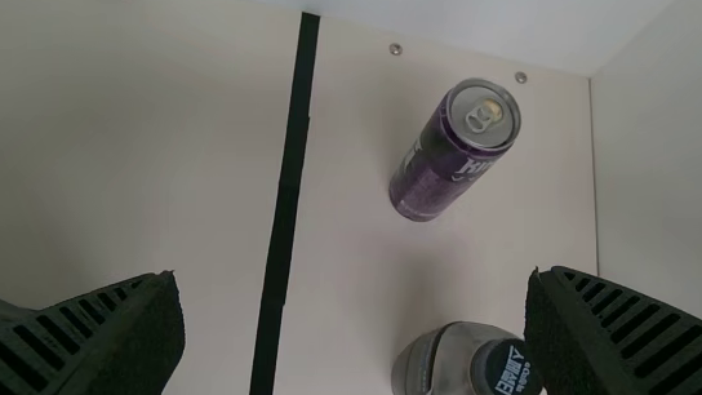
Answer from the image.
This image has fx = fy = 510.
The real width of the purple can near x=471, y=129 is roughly 5.2 cm.
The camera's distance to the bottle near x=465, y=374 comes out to 30.5 cm.
